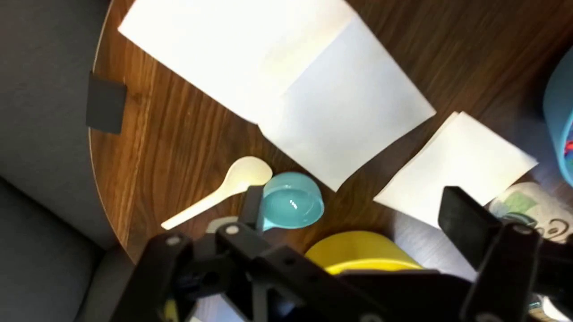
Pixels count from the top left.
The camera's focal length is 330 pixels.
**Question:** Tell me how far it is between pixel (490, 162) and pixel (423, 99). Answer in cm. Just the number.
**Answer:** 11.5

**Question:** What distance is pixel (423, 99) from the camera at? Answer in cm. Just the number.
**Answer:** 28.8

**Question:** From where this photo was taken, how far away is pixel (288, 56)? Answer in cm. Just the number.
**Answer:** 25.5

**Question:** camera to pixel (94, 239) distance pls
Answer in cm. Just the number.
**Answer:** 127.4

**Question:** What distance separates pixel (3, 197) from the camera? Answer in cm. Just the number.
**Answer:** 105.5

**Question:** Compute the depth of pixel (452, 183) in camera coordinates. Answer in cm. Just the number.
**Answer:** 35.1

